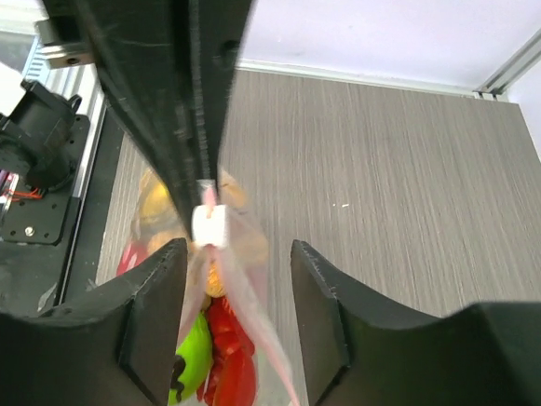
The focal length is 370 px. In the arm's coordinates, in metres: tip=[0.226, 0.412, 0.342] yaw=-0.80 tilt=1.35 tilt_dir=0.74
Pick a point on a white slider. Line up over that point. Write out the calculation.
White slider: pixel (209, 226)
Spot straight below the gripper: (199, 341)
Gap right in the picture ≈ -0.013 m, ignoring height (the point only appears right of the landing spot because of the viewpoint)
Gap up in the picture ≈ 0.001 m
Picture right, in the arm's axes = (cos(yaw), sin(yaw)) = (cos(-0.80), sin(-0.80)) = (0.697, -0.717)
Picture up, in the arm's axes = (-sin(yaw), cos(yaw)) = (0.717, 0.697)
Move = gap right × picture right + gap up × picture up = -0.013 × (0.697, -0.717) + 0.001 × (0.717, 0.697) = (-0.008, 0.010) m
New position = tip + move = (0.226, 0.412) + (-0.008, 0.010) = (0.218, 0.422) m
Length of the move = √((-0.008)² + 0.010²) = 0.013 m
Already lined up (within 0.02 m)? 0.013 < 0.02, so yes
